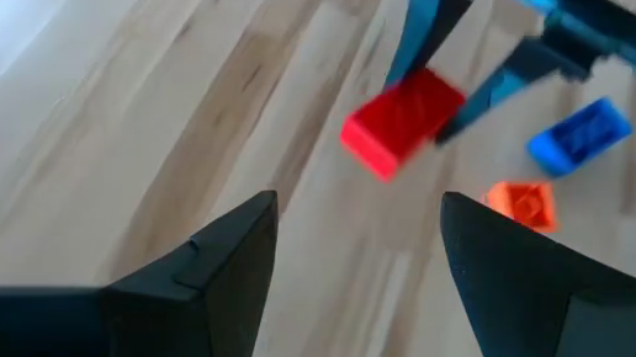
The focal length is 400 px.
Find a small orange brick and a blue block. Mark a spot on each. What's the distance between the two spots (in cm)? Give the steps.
Small orange brick: pixel (521, 200), depth ≈ 26.1 cm
Blue block: pixel (579, 138), depth ≈ 28.3 cm
Difference in the image plane ≈ 6.6 cm
Depth difference = 28.3 - 26.1 = 2.2 cm
Straight-line distance = sqrt(difference in the image plane^2 + depth difference^2) = sqrt(6.6^2 + 2.2^2) = 7.0 cm
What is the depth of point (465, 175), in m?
0.288
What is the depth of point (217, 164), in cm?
27.4
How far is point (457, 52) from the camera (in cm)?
32.6
